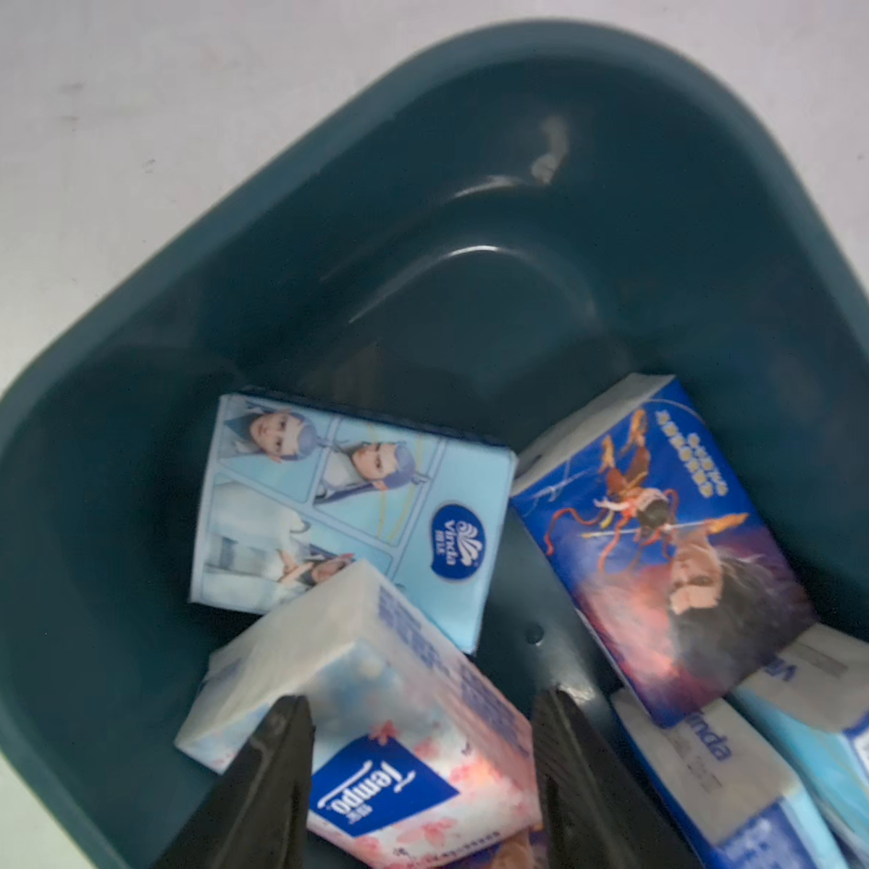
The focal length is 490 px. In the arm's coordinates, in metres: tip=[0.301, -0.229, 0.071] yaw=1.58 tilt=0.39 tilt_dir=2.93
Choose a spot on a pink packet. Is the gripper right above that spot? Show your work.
Pink packet: at (413, 781)
Spot straight below the gripper: (408, 699)
Offset right in the picture ≈ 0.002 m
Offset up in the picture ≈ -0.023 m
Picture right, in the arm's axes = (cos(yaw), sin(yaw)) = (cos(1.58), sin(1.58)) = (-0.009, 1.000)
Picture up, in the arm's axes = (-sin(yaw), cos(yaw)) = (-1.000, -0.009)
Move = offset right * picture right + offset up * picture up = 0.002 * (-0.009, 1.000) + (-0.023) * (-1.000, -0.009) = (0.023, 0.002) m
Target = tip + move = (0.301, -0.229) + (0.023, 0.002) = (0.324, -0.227) m
Distance to move = sqrt(0.023^2 + 0.002^2) = 0.023 m
Lined up (within 0.02 m)? 0.023 >= 0.02, so no
